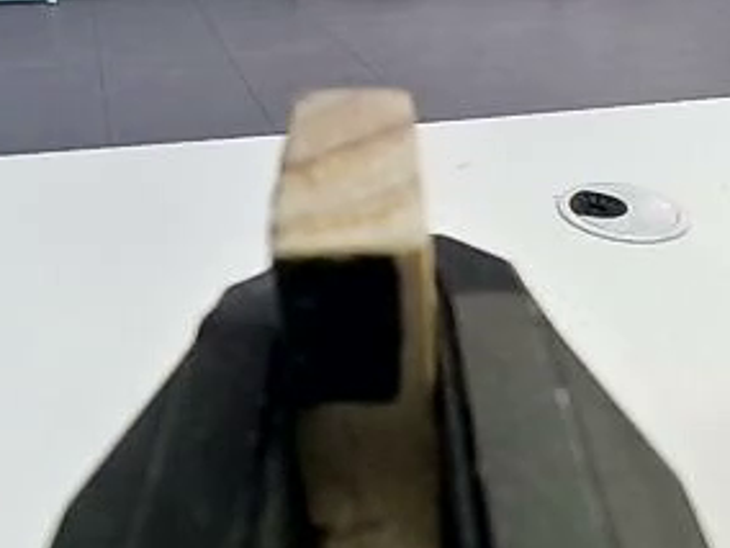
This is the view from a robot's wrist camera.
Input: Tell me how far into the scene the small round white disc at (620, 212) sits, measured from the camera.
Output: 365 millimetres
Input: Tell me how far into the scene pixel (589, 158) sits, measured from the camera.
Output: 410 millimetres
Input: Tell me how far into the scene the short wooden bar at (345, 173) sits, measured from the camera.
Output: 73 millimetres
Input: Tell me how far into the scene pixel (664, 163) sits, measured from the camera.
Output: 409 millimetres
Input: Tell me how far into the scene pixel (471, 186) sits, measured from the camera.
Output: 377 millimetres
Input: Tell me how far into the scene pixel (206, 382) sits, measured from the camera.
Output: 69 millimetres
